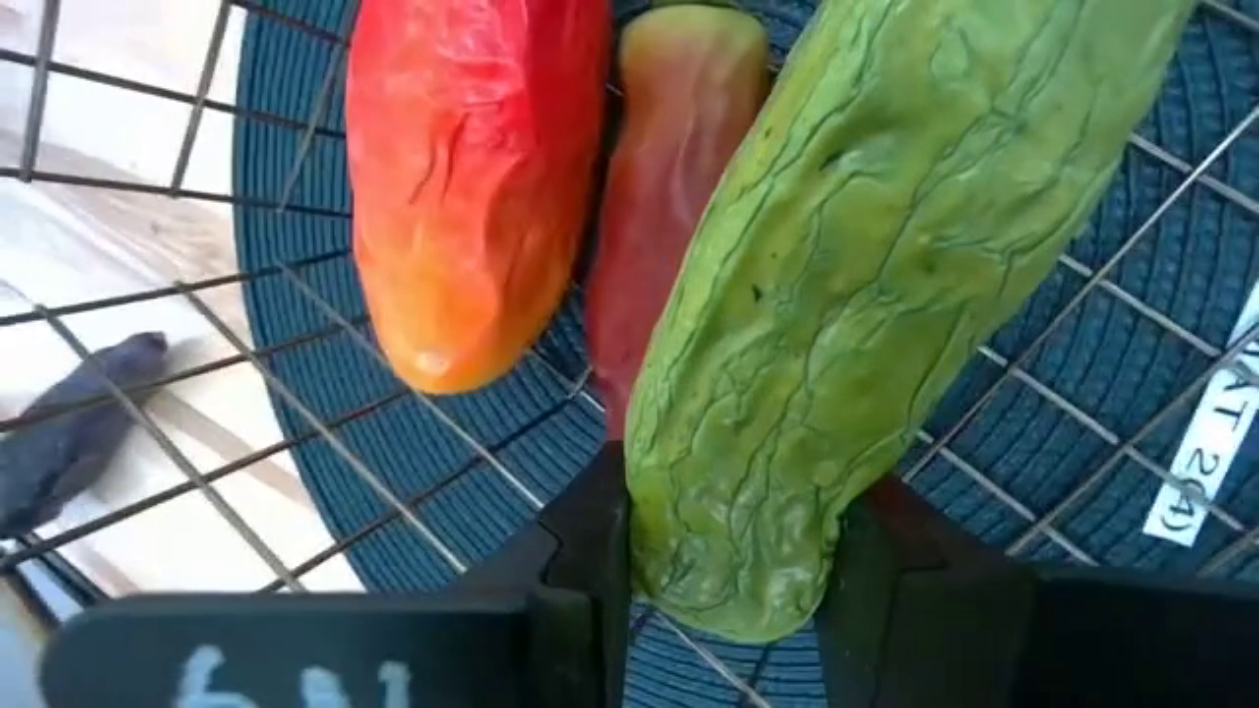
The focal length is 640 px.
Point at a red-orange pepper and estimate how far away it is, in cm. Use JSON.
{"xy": [693, 58], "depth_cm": 13.3}
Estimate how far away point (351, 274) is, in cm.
23.1
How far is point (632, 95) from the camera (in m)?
0.145
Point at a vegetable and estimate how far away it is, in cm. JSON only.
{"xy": [911, 187], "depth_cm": 6.3}
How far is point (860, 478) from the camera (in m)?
0.079
